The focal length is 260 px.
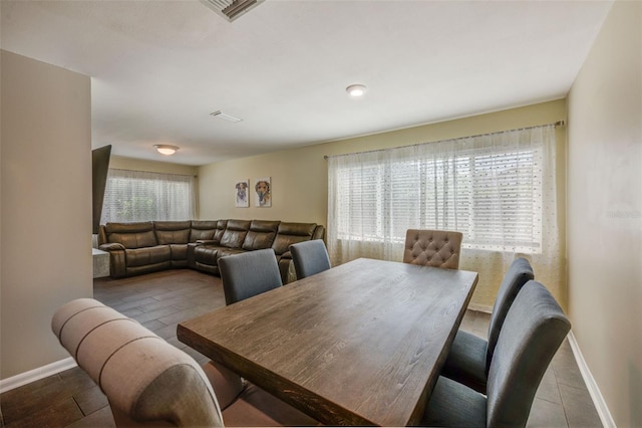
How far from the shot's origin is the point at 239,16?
1527 mm

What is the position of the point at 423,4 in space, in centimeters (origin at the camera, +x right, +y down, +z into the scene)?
(57, -115, 146)

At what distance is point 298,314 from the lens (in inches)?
50.5

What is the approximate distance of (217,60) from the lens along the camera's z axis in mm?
1994

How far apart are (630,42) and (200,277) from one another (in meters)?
5.48

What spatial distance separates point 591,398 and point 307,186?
4124mm

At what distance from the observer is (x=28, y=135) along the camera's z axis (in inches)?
74.2

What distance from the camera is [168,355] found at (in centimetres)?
45

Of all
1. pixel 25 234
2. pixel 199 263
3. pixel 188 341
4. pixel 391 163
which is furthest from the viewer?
pixel 199 263

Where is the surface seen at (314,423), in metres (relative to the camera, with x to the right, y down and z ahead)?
(-0.03, 0.85, 1.07)

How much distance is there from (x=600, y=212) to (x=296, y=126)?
3.13 m

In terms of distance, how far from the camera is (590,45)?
5.97 feet

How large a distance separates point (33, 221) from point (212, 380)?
1.95m

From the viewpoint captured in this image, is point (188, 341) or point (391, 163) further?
point (391, 163)

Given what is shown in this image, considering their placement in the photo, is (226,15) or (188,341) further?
(226,15)

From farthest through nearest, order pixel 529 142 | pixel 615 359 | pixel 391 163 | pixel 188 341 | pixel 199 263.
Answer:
1. pixel 199 263
2. pixel 391 163
3. pixel 529 142
4. pixel 615 359
5. pixel 188 341

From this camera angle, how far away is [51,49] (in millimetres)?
1826

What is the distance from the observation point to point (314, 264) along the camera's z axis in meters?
2.32

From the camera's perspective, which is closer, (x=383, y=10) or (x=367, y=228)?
(x=383, y=10)

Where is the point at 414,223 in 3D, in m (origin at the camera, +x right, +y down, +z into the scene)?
(1.26, 0.13, 3.55)

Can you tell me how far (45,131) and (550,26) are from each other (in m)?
3.52

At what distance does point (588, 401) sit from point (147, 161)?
7576 mm

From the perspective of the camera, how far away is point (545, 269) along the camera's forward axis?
9.13ft
